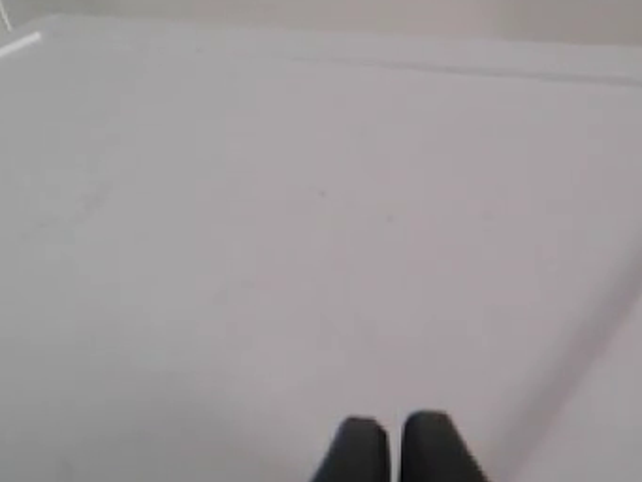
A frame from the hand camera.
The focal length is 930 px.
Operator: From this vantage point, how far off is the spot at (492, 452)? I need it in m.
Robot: 0.126 m
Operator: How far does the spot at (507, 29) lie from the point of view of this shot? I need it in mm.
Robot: 562 mm
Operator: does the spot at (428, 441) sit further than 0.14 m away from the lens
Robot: No
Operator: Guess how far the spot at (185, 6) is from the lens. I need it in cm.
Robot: 78.8 cm
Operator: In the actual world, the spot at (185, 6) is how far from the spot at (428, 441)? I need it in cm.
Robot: 72.6 cm
